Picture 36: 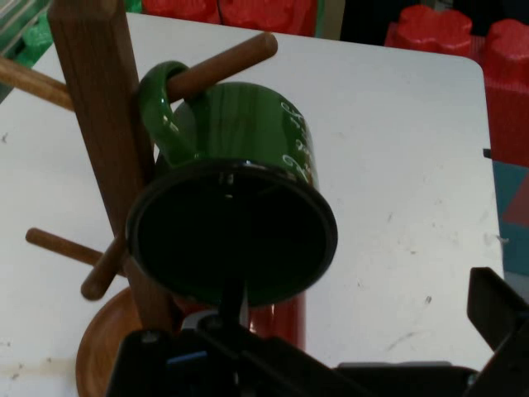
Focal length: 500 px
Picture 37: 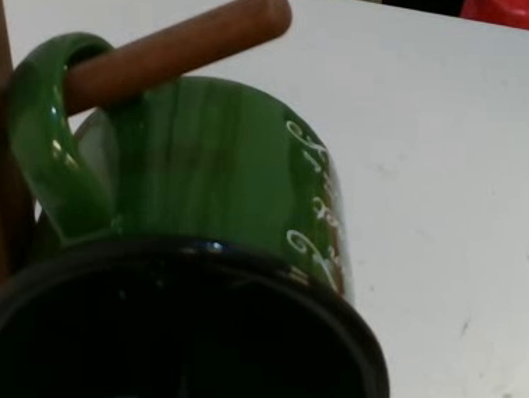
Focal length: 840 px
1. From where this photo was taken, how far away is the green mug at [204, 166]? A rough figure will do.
175 millimetres.
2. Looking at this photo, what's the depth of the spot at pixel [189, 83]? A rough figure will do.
197 millimetres.
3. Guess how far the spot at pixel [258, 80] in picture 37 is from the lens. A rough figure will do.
626 millimetres.
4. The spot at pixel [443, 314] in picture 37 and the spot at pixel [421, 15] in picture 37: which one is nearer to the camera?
The spot at pixel [443, 314] in picture 37.
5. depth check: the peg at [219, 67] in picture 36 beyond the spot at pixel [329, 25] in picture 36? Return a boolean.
False
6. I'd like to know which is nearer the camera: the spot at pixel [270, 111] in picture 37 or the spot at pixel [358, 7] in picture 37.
The spot at pixel [270, 111] in picture 37.
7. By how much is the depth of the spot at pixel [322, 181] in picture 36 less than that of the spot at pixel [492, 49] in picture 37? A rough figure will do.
123 millimetres.
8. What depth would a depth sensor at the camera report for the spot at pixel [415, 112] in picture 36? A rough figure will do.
621 millimetres.
